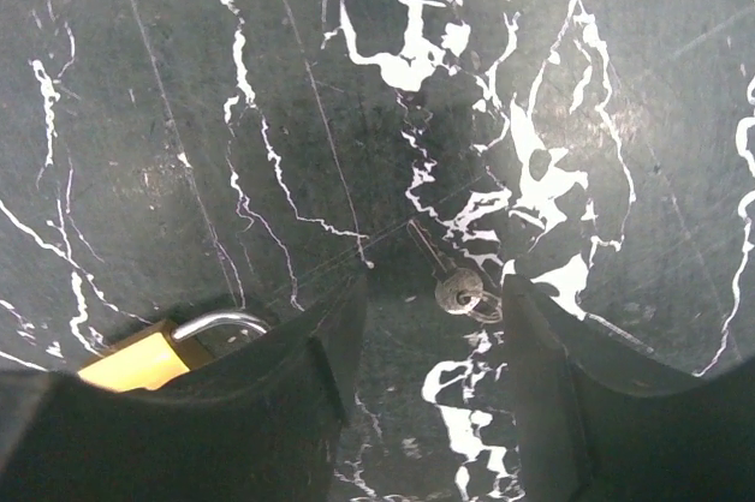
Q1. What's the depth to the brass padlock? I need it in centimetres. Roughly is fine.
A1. about 15cm

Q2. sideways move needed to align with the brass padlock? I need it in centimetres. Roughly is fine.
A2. 8cm to the left

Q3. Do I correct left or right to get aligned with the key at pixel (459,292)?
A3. right

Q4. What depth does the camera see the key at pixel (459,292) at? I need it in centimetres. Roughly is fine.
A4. about 16cm

